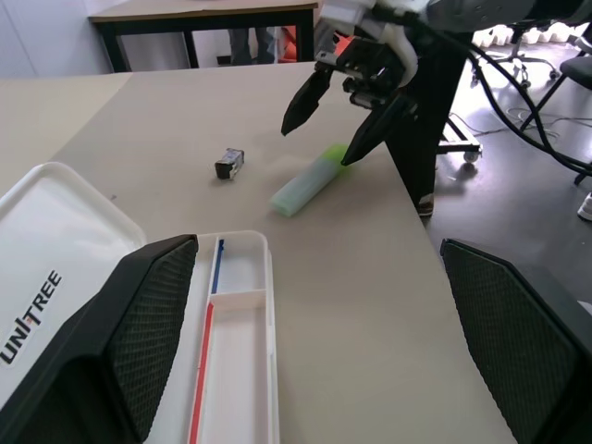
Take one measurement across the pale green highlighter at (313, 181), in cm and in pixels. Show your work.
Real size ≈ 2.5 cm
Edges: (304, 170), (321, 189)
Size in pixels = √((321 − 304)² + (189 − 170)²) = 25 px
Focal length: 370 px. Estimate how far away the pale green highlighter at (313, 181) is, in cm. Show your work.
Distance from the camera = focal length × real size ÷ size in pixels = 370 × 2.5 ÷ 25 = 37.0 cm
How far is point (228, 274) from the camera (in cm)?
26.7
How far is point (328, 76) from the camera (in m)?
0.358
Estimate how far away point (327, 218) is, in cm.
31.6
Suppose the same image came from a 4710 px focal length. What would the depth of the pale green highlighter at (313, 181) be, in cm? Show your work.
Distance from the camera = focal length × real size ÷ size in pixels = 4710 × 2.5 ÷ 25 = 471.0 cm
